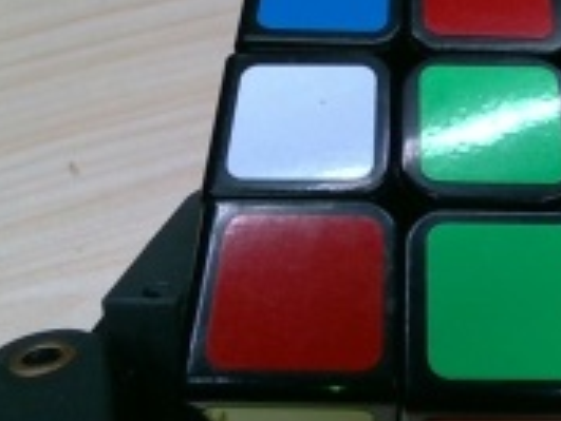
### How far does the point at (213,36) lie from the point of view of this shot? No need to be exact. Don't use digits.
nine inches

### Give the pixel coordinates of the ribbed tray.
ribbed tray not found

